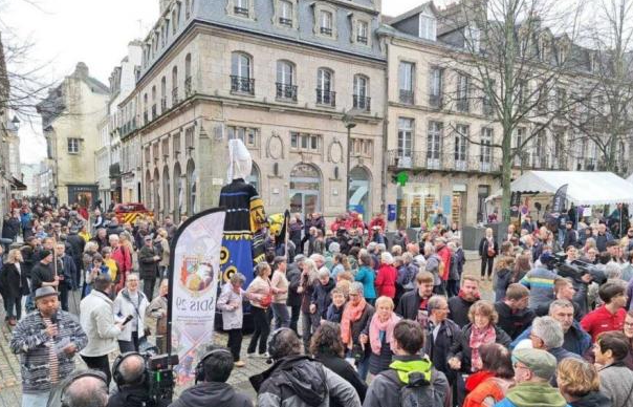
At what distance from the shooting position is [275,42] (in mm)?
22152

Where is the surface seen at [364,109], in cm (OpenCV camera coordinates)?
(277, -540, 2540)

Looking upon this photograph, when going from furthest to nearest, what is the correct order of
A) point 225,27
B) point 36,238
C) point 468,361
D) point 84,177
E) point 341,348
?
point 84,177 > point 225,27 > point 36,238 > point 468,361 > point 341,348

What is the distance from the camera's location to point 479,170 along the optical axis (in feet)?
95.8

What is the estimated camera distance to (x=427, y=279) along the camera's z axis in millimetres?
5412

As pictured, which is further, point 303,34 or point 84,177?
point 84,177

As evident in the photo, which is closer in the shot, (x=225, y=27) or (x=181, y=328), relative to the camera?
(x=181, y=328)

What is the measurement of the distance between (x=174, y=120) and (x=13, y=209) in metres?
10.5

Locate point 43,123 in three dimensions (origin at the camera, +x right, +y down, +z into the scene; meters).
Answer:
(-5.52, -1.62, 9.21)

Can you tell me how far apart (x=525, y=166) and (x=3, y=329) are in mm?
31277

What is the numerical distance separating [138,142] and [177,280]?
32.3m

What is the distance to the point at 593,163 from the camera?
113 ft

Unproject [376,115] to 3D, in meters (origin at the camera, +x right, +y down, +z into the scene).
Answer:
(3.54, -5.10, 25.67)

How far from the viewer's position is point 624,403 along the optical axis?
293 centimetres

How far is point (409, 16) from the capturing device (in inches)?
1073

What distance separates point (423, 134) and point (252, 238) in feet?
68.7

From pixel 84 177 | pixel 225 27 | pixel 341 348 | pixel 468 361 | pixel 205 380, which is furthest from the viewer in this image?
pixel 84 177

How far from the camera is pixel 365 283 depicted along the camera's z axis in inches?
297

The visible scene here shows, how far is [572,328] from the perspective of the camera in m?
4.12

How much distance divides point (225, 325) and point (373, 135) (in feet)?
67.3

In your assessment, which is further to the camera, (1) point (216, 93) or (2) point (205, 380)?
(1) point (216, 93)

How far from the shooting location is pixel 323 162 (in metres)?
24.1

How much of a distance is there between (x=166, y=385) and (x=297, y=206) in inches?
806
